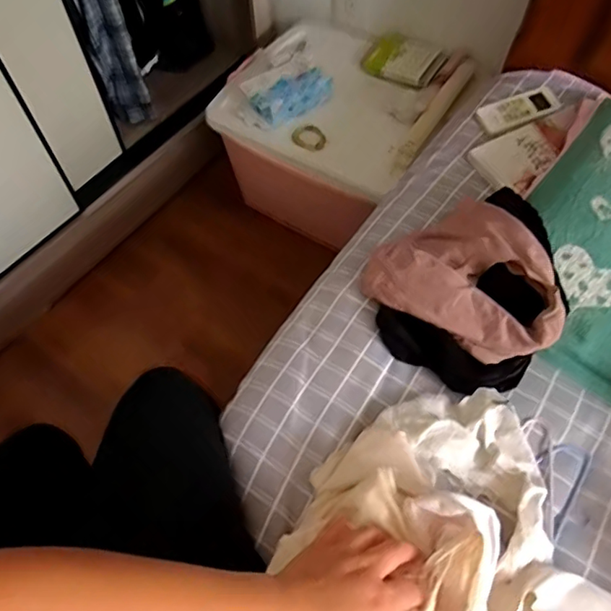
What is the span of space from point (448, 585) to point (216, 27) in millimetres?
1556

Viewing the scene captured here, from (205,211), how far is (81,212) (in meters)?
0.293

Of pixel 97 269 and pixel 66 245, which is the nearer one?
pixel 66 245

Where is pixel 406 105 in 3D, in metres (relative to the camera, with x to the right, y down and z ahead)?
(0.216, -0.425, 1.149)

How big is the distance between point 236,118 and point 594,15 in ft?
2.273

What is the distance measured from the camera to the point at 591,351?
65.0 cm

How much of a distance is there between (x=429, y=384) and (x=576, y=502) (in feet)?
0.652

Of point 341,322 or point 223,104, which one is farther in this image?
point 223,104

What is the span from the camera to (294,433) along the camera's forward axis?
610 mm

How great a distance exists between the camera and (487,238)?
672mm

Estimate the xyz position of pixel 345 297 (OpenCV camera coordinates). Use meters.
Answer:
(0.054, -0.010, 0.720)

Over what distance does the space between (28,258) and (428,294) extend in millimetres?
912

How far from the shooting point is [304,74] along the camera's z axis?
116.6cm

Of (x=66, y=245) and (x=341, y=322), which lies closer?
(x=341, y=322)

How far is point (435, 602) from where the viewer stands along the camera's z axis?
442 mm

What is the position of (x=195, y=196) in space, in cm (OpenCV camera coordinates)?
(-29.0, -28.8, 142.1)

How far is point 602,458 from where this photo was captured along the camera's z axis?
0.611m

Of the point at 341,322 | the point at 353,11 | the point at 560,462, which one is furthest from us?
the point at 353,11

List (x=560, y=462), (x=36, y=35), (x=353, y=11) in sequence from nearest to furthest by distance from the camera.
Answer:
(x=560, y=462)
(x=36, y=35)
(x=353, y=11)

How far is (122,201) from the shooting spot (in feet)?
4.258

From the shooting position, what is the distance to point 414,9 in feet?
4.219

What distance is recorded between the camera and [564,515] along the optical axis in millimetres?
579

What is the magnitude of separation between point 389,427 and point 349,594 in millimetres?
219
